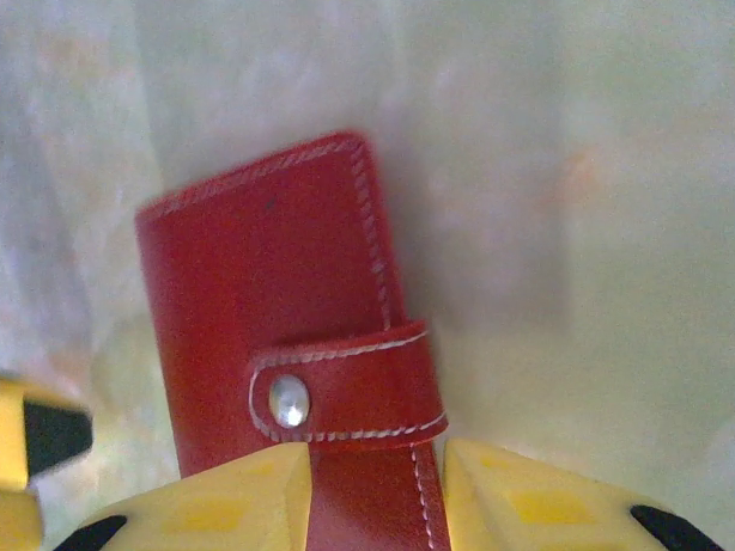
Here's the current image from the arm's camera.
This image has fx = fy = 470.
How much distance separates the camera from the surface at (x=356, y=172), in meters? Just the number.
0.094
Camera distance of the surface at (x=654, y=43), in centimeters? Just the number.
7.8
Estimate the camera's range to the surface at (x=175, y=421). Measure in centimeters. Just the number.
12.3
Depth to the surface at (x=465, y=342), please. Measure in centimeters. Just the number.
9.9
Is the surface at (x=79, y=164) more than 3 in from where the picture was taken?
yes
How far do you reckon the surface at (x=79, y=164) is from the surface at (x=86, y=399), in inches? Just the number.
3.5
